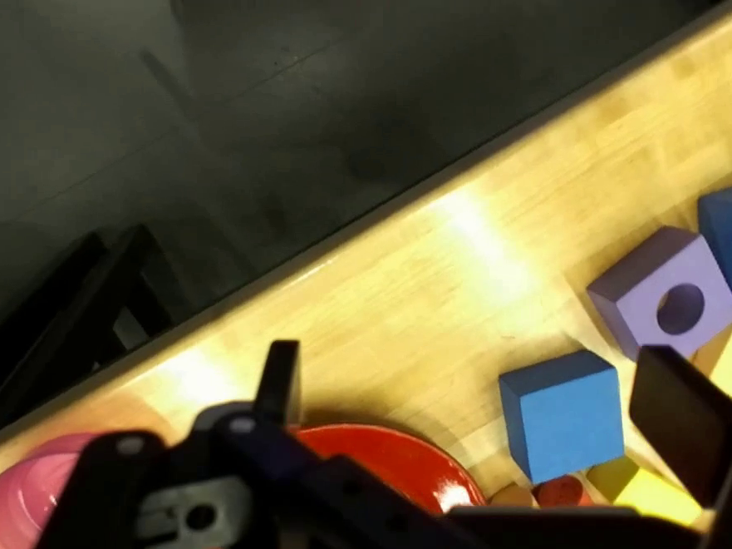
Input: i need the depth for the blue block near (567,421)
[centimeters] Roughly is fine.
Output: From the viewpoint of this photo, the blue block near (567,421) is 44 centimeters away.
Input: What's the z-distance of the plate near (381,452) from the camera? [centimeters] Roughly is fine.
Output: The distance from the camera to the plate near (381,452) is 44 centimeters.
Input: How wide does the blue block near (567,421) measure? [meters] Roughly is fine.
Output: The width across the blue block near (567,421) works out to 0.08 meters.
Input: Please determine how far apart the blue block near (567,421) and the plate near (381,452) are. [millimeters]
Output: The direct distance between the blue block near (567,421) and the plate near (381,452) works out to 136 millimeters.
